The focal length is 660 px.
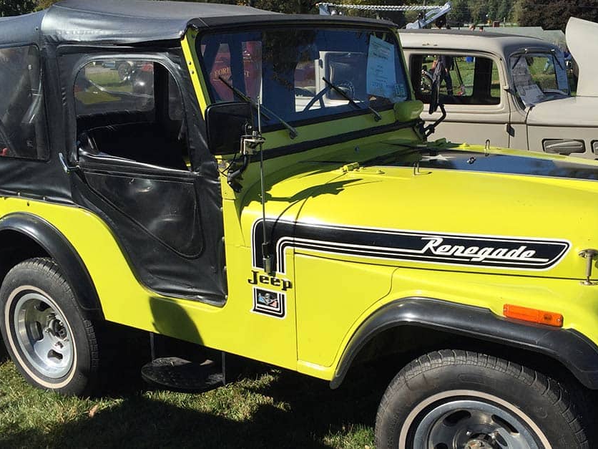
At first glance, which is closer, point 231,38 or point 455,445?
point 455,445

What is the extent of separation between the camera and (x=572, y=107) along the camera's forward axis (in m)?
5.64

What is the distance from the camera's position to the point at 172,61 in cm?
295

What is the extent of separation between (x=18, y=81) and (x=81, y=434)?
1.91m

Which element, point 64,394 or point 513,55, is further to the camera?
point 513,55

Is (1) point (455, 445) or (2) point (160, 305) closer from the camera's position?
(1) point (455, 445)

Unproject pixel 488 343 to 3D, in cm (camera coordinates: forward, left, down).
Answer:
(247, -72, 45)

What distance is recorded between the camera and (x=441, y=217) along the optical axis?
2515 millimetres

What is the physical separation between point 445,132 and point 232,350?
3678 mm

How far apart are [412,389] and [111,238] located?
5.58 feet

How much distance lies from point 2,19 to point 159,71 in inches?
42.7

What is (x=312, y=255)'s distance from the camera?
2.68 m

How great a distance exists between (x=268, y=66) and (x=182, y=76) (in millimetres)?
432

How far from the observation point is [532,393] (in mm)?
2287

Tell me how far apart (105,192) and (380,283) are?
5.08 feet

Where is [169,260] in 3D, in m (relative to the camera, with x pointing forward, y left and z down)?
(3.22, 0.62, 0.17)

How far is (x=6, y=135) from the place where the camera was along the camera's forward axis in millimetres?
3793

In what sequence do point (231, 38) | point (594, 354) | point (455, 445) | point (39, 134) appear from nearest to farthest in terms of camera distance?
point (594, 354) → point (455, 445) → point (231, 38) → point (39, 134)

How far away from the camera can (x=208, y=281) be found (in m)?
3.10

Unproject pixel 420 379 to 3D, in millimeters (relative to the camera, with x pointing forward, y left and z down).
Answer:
(2473, -461, 584)

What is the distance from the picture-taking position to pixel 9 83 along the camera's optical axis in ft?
12.2

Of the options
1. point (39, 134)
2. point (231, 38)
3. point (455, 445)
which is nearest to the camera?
point (455, 445)

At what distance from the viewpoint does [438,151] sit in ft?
11.8
